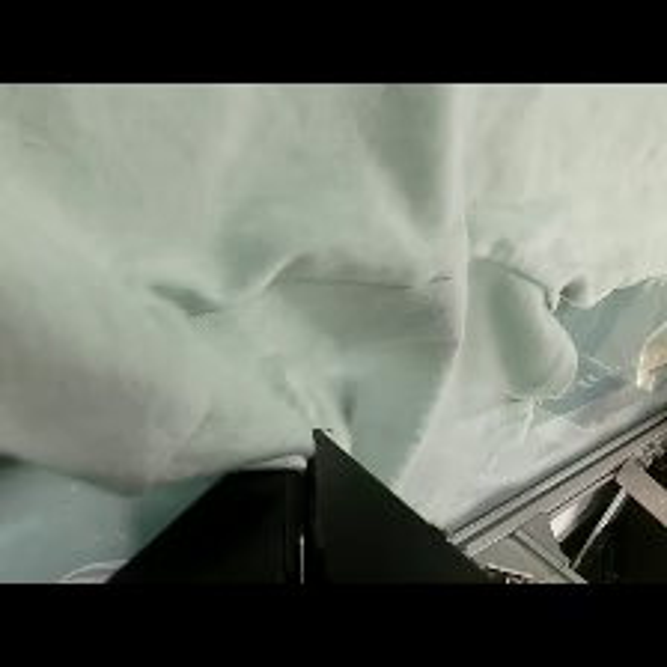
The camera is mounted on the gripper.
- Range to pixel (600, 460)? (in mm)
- about 460 mm
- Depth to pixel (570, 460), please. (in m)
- about 0.423 m
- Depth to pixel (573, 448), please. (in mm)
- about 413 mm
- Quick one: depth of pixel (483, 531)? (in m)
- about 0.345 m
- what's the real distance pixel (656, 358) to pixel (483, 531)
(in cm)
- about 18.0 cm
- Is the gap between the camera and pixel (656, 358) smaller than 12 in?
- no
